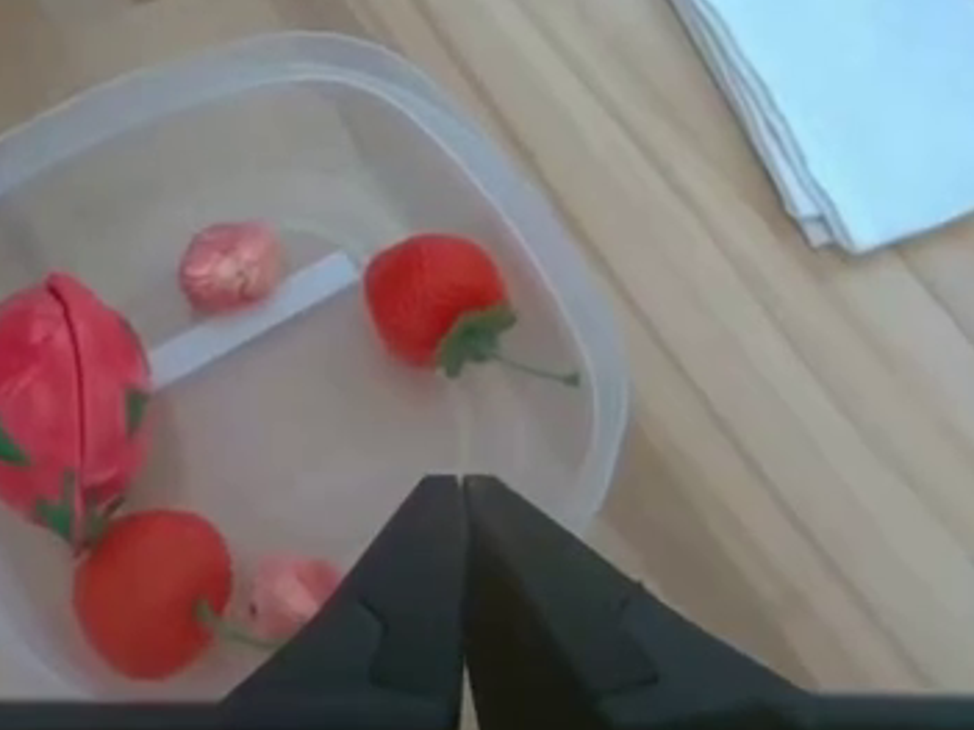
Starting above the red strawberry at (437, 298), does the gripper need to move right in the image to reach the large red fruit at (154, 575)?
no
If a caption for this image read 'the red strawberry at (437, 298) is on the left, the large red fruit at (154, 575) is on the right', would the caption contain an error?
yes
